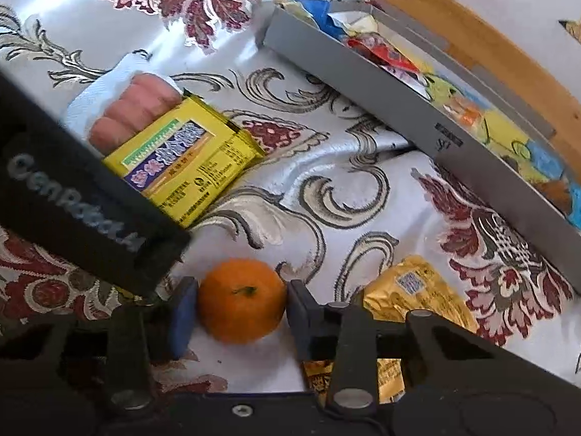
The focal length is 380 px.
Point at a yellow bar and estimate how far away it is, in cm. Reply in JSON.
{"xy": [182, 157], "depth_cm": 18.7}
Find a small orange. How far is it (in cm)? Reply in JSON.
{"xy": [242, 295], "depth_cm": 13.6}
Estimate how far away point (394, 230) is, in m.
0.204
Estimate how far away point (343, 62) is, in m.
0.269
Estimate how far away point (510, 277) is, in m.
0.195
